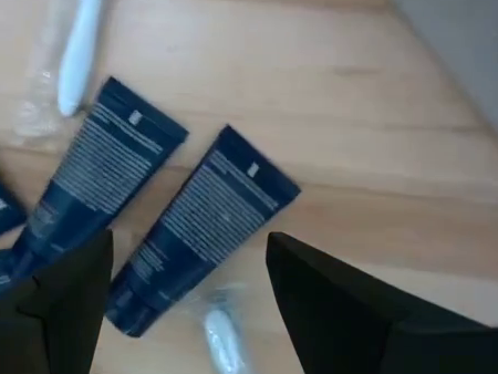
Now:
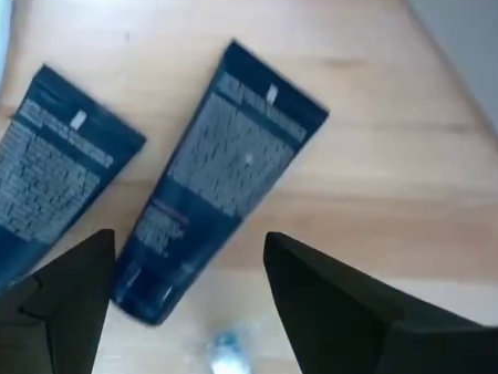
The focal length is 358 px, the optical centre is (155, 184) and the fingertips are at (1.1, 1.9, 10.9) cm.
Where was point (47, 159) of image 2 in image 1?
[111, 148]
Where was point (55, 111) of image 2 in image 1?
[119, 111]
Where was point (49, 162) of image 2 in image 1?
[113, 150]
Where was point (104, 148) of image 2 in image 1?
[155, 139]
